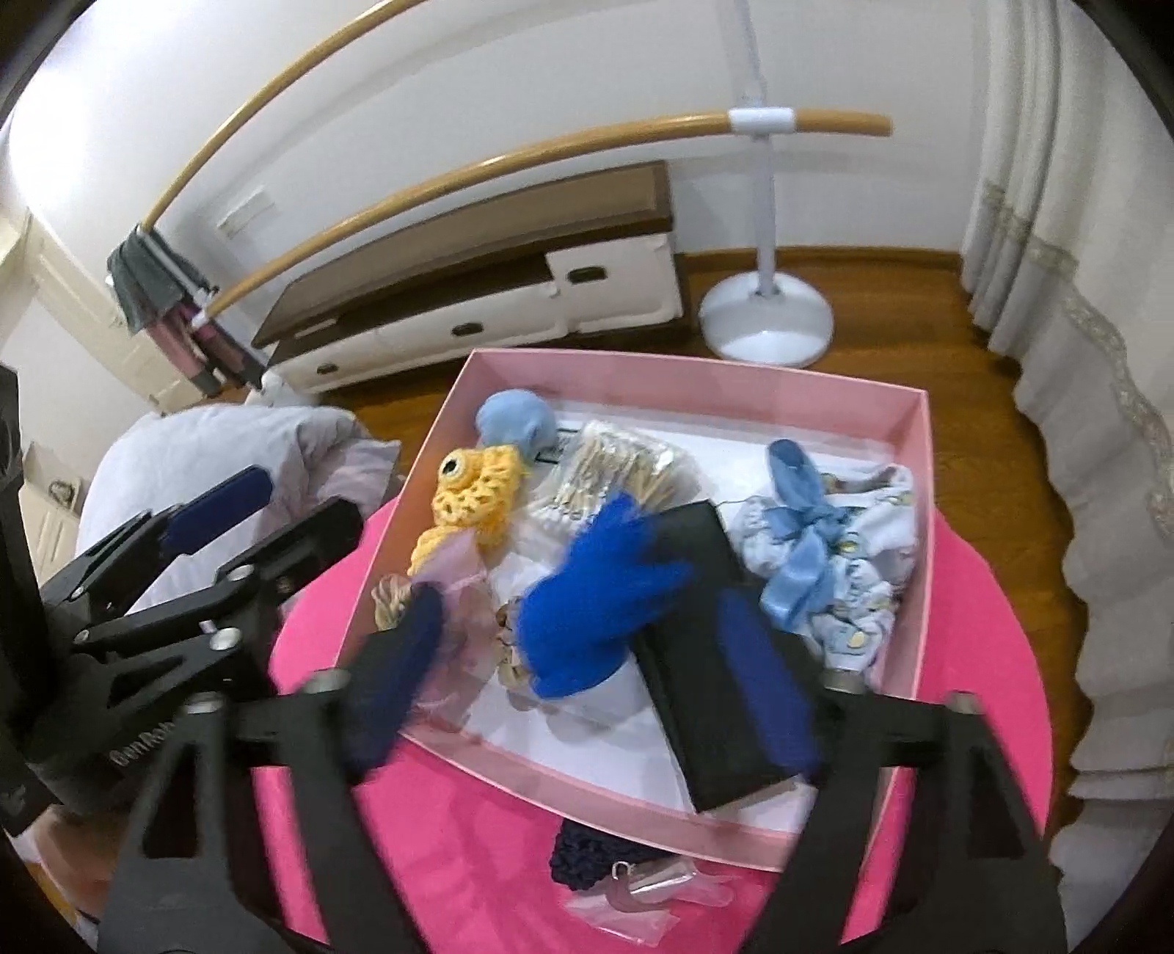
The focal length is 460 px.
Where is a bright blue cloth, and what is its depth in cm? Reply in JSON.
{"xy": [519, 419], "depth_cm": 23.7}
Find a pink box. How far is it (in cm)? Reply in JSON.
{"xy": [853, 412], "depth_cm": 18.9}
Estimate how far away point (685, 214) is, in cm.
98.0
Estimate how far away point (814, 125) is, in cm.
50.4
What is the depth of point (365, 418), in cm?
127.8
